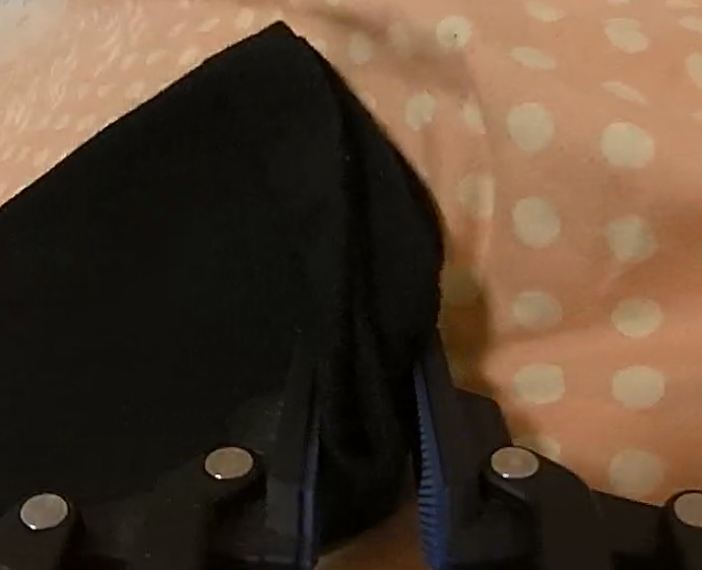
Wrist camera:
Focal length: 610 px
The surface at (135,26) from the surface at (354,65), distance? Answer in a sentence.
The direct distance between the surface at (135,26) and the surface at (354,65) works out to 163 mm.
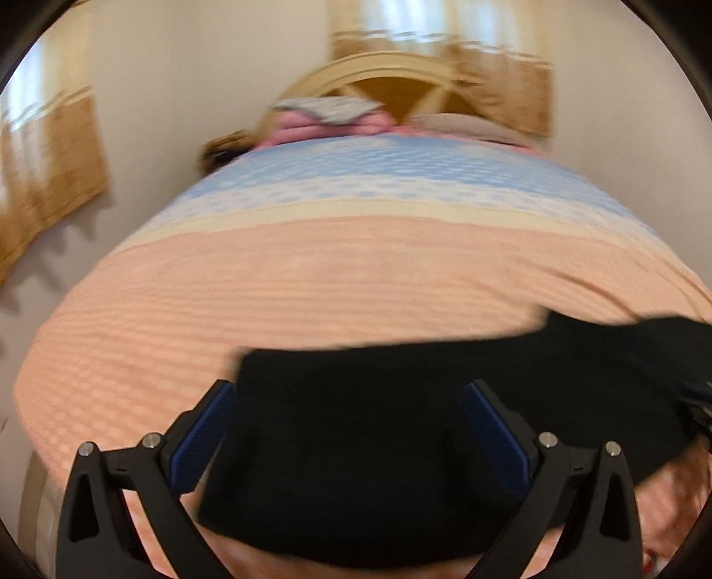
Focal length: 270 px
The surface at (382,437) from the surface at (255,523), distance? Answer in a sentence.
The direct distance between the surface at (382,437) and the surface at (255,523) works out to 86 mm.
